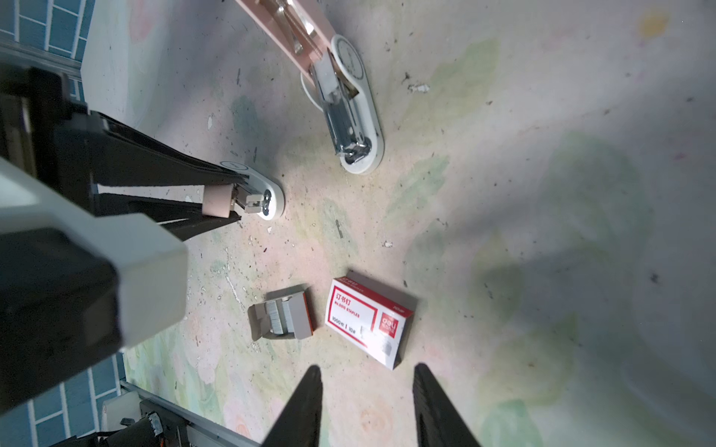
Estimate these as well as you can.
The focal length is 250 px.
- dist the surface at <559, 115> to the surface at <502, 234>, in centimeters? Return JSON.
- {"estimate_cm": 4.8}
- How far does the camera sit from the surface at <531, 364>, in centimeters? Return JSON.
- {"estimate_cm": 10.9}
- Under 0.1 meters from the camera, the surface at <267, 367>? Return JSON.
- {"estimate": false}
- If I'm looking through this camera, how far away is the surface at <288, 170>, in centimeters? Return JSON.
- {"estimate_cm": 19.1}
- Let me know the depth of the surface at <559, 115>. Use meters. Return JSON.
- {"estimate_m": 0.098}
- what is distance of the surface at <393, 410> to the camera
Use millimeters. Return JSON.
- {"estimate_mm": 152}
